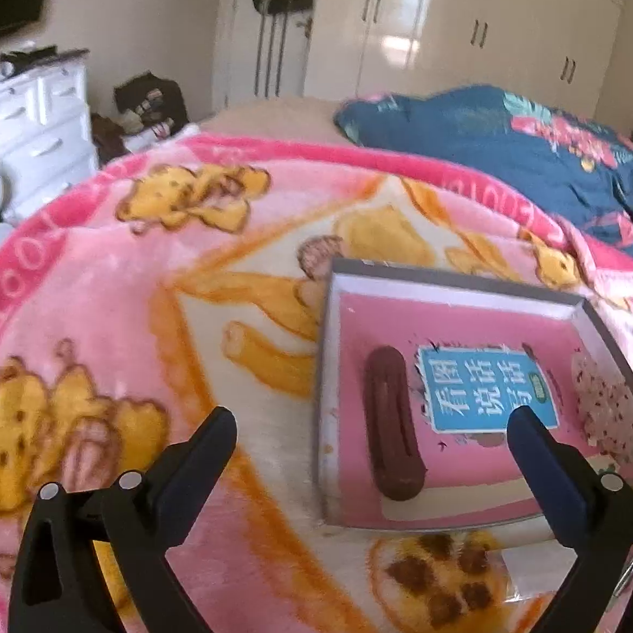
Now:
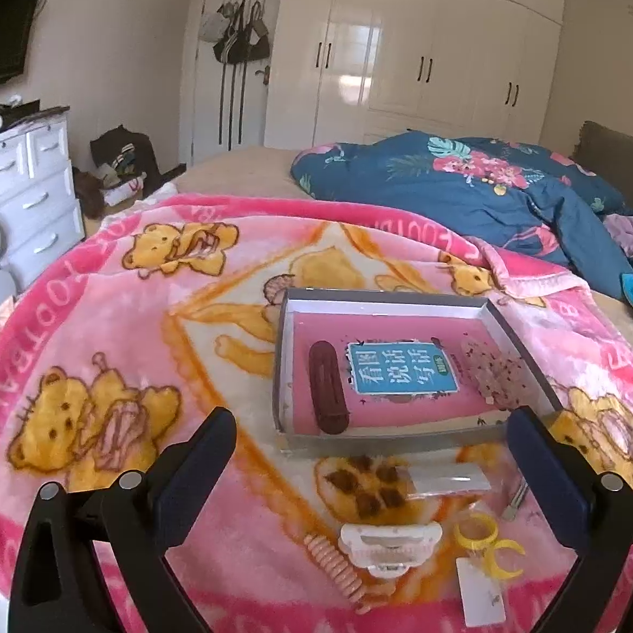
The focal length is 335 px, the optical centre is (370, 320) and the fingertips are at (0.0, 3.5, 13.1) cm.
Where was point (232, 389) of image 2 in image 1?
[245, 414]
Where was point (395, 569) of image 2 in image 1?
out of view
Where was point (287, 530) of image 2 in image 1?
out of view
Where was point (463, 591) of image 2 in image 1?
out of view
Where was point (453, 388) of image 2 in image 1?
[553, 423]
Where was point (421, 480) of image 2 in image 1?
[523, 574]
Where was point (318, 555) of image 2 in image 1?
out of view
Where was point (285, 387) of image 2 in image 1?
[328, 416]
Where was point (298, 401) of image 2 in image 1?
[347, 441]
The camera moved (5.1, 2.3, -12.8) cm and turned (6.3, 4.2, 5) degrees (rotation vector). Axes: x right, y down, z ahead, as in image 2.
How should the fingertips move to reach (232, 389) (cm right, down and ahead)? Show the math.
Same point in image 1: (245, 414)
Lens distortion: small
With the camera's turn undone = (245, 414) rotated by (-6.3, -4.2, -5) degrees = (221, 471)
Shift in y = 471 - 389 = 82 px
Pixels from centre = 471 - 320 = 151 px
Depth = (focal length * move down - pixels from centre * move ahead) / shift = (335 * 2.3 - 151 * (-12.8)) / 82 = (770.5 - (-1932.8)) / 82 = 2703.3 / 82 = 33.0 cm
Right of the camera: about -14.7 cm
Down from the camera: about 7.4 cm
From the fingertips = (right, down, depth) - fingertips = (-14.7, 7.4, 33.0) - (0.0, 3.5, 13.1) = (-14.7, 3.9, 19.9) cm
Between the fingers? no
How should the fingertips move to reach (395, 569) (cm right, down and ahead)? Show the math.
Same point in image 1: out of view, so can't triangulate
Depth: about 19.9 cm
Right of the camera: about 1.9 cm
Down from the camera: about 18.7 cm
From the fingertips = (right, down, depth) - fingertips = (1.9, 18.7, 19.9) - (0.0, 3.5, 13.1) = (1.9, 15.2, 6.8) cm
Between the fingers? no
